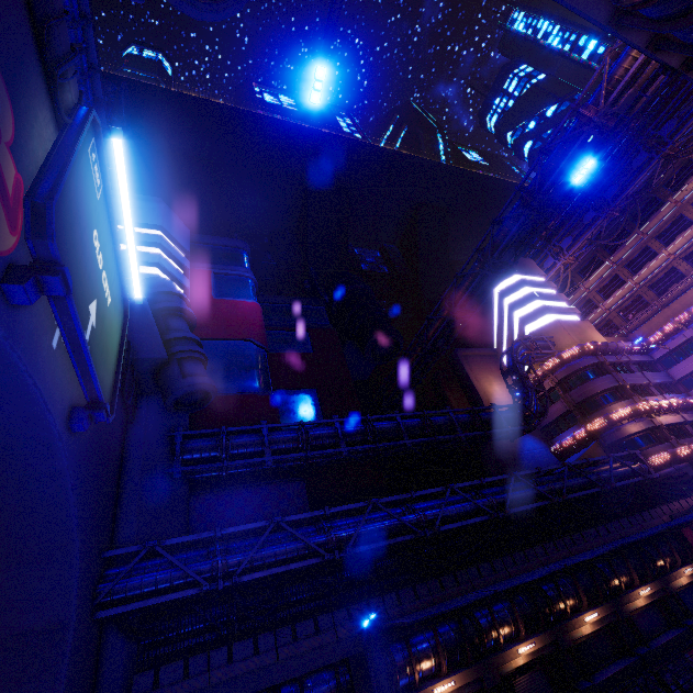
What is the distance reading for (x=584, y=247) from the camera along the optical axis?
174 ft

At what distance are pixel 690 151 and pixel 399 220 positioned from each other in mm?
46939

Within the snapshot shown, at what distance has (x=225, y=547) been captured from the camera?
51.1 ft

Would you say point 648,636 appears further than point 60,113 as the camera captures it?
Yes

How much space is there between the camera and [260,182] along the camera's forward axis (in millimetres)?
64166

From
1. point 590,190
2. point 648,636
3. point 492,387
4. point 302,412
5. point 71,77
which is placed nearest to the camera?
point 71,77

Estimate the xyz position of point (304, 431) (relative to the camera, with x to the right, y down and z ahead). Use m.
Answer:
(-2.81, 5.65, 23.48)

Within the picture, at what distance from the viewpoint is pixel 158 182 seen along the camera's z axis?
55852 mm

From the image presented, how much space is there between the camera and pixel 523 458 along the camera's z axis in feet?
123

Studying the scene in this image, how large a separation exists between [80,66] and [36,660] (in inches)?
1455

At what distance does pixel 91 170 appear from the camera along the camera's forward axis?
940 cm

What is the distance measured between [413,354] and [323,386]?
1055 centimetres

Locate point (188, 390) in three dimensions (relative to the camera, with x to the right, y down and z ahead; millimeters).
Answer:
(-7896, 2181, 17463)

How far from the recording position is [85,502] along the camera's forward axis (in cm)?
1128

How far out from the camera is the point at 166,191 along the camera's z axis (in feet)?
185

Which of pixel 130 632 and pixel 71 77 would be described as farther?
pixel 130 632

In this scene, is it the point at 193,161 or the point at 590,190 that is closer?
the point at 590,190

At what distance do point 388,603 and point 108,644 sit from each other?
11.6 metres

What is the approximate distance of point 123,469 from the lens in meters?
17.4

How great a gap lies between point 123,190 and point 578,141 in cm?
2332

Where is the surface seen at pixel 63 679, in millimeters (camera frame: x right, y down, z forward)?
(-7755, 9094, 9529)

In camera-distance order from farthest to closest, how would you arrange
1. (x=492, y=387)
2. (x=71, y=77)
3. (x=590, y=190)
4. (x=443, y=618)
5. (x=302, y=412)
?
(x=590, y=190) → (x=492, y=387) → (x=302, y=412) → (x=443, y=618) → (x=71, y=77)

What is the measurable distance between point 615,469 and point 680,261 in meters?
37.0
